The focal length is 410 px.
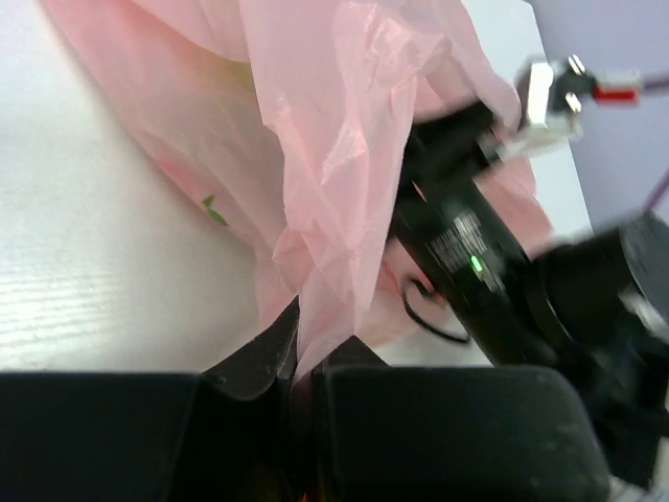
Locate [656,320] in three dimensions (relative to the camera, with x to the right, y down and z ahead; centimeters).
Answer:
(14.8, 2.8, 18.2)

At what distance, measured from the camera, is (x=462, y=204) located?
8.83 inches

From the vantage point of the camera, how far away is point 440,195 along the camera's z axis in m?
0.218

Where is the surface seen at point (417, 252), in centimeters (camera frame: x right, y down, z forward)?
(5.1, -0.3, 23.8)

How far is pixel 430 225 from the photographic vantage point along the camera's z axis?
0.741 ft

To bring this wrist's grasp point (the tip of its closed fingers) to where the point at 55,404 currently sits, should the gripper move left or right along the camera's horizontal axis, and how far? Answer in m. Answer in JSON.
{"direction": "left", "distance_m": 0.017}

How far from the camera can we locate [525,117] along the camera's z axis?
0.218m

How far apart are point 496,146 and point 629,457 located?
0.612ft

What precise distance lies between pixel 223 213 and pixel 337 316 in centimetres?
19.2

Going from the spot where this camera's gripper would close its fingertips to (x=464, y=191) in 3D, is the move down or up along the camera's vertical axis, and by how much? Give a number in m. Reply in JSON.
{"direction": "up", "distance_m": 0.053}

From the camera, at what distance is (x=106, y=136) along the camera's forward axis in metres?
0.256

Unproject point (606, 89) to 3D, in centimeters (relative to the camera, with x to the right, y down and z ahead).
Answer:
(14.1, -8.6, 20.6)

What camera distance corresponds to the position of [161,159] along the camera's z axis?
0.268m

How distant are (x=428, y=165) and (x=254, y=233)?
0.466ft

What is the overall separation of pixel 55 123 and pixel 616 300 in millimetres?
319

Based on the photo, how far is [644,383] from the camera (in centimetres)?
21.6

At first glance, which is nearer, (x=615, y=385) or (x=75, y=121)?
(x=615, y=385)

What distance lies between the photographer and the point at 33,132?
234 mm

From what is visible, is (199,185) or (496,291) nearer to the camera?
(496,291)

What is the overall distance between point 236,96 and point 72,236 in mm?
139

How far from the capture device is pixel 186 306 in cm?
26.2

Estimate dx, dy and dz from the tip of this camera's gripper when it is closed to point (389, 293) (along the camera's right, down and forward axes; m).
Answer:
(0.056, 0.013, 0.194)

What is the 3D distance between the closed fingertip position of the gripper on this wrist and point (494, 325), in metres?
0.132

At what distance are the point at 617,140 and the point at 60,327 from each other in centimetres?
72.3

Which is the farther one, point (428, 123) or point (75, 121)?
point (75, 121)
